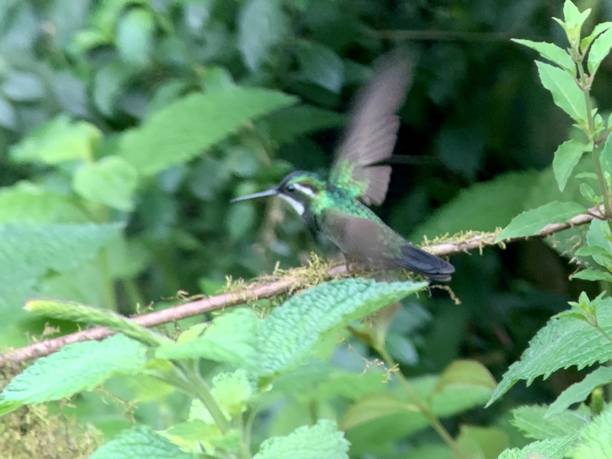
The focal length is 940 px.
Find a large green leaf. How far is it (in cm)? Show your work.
Pixel: (195, 126)
Endpoints: (122, 155), (293, 97)
Size in the image = √((293 − 122)² + (155 − 97)²) = 181 px
Physical size ≈ 9.0 cm
Depth = focal length × physical size / size in the image = 940 × 9.0 / 181 = 46.7 cm
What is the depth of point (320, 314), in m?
0.267
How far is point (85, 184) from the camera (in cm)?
45.0
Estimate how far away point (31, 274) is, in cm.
35.7
